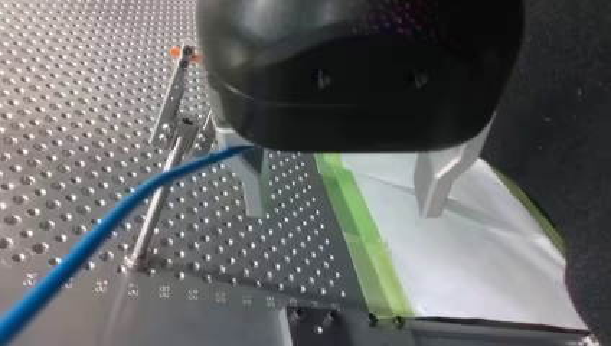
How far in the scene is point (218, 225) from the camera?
1.220 ft

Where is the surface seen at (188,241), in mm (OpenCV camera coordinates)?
(-96, 43, 344)

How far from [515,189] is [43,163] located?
2.426ft

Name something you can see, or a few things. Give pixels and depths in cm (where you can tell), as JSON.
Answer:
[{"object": "thin upright post", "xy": [153, 216], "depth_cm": 28.4}, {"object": "flat metal bracket", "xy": [175, 101], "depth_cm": 23.0}, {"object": "blue cable", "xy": [108, 222]}]

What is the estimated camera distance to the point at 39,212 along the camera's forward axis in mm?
304

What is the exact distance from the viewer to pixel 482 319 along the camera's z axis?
0.446 meters

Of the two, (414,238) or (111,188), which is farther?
(414,238)

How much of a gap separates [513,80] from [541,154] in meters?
0.141

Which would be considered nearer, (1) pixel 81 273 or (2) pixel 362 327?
(1) pixel 81 273

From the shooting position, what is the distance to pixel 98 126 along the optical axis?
0.397 m

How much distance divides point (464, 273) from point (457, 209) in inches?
5.89

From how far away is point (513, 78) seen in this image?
2.562 feet

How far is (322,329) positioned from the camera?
334 millimetres

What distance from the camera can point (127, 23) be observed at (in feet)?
1.871

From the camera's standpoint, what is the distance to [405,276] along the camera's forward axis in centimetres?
44.1

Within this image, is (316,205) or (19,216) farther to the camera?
(316,205)

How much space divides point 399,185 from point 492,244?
0.489 ft

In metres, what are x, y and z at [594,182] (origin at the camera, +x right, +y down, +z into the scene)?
(0.433, -0.006, 0.670)
